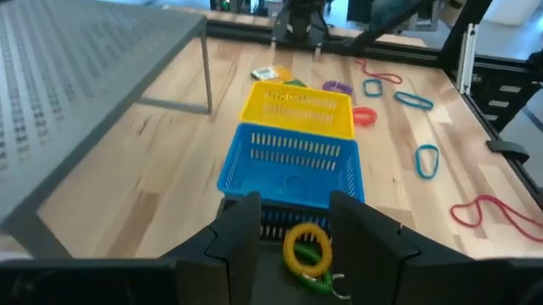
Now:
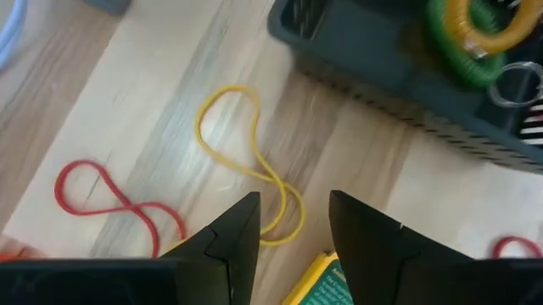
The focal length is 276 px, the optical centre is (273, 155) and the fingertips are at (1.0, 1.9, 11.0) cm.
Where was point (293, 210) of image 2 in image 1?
out of view
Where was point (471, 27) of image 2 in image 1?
[302, 266]
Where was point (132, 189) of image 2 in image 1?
out of view
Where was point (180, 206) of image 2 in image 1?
out of view
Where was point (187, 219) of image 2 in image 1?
out of view
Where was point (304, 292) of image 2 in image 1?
out of view
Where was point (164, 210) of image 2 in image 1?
out of view
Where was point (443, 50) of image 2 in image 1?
[298, 279]
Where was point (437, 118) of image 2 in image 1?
out of view
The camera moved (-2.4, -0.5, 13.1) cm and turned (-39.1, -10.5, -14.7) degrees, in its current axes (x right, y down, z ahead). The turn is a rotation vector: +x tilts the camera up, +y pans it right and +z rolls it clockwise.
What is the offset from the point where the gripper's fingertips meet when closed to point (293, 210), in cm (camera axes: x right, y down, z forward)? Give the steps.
Match in image 1: out of view, so can't triangulate
Depth by eye: about 14.8 cm
Right of the camera = (x - centre x) * depth / focal length = (293 - 273) * 14.8 / 276 = 1.1 cm
Down from the camera = (y - centre y) * depth / focal length = (210 - 155) * 14.8 / 276 = 2.9 cm
Offset = (right, down, depth) - fingertips = (1.1, 2.9, 14.8) - (1.0, 1.9, 11.0) = (0.1, 1.0, 3.8) cm
Between the fingers? no
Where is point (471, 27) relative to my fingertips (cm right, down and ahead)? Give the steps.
Match in image 1: (302, 266)
Lens distortion: small
Without the rotation = (302, 266) rotated by (39.1, 10.5, 14.7) degrees = (349, 82)
Parallax in x = 349 - 471 = -122 px
Pixels from centre = 349 - 273 = 76 px
Depth = (focal length * move right - pixels from centre * move ahead) / parallax = (276 * (-2.4) - 76 * 13.1) / (-122) = (-662.4 - 995.6) / (-122) = -1658 / (-122) = 13.6 cm
Right of the camera: about 9.9 cm
Down from the camera: about -6.4 cm
Offset = (right, down, depth) - fingertips = (9.9, -6.4, 13.6) - (1.0, 1.9, 11.0) = (8.9, -8.3, 2.6) cm
Between the fingers? no
